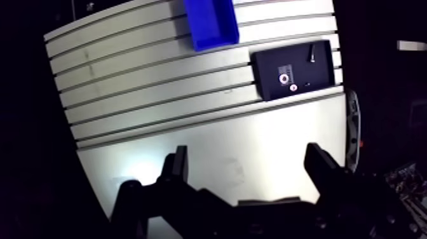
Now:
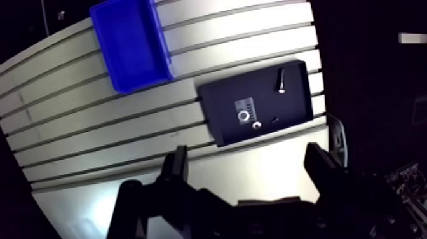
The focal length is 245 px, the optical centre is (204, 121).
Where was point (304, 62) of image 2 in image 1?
[328, 40]
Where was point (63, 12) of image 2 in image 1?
[92, 3]
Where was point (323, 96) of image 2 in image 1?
[341, 69]
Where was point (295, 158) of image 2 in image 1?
[320, 118]
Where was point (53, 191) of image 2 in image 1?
[102, 147]
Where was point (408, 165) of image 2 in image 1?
[407, 165]
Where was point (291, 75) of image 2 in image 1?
[319, 50]
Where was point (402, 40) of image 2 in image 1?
[400, 47]
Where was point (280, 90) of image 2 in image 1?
[311, 60]
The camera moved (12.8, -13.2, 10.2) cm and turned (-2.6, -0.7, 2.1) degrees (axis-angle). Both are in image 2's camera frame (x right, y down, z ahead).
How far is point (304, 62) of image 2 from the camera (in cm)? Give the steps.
Same point in image 1: (328, 40)
Lens distortion: too large to triangulate
Depth ~ 43.0 cm
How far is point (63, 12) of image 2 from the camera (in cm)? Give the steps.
Same point in image 1: (92, 3)
Lens distortion: too large to triangulate
Depth ~ 123.8 cm
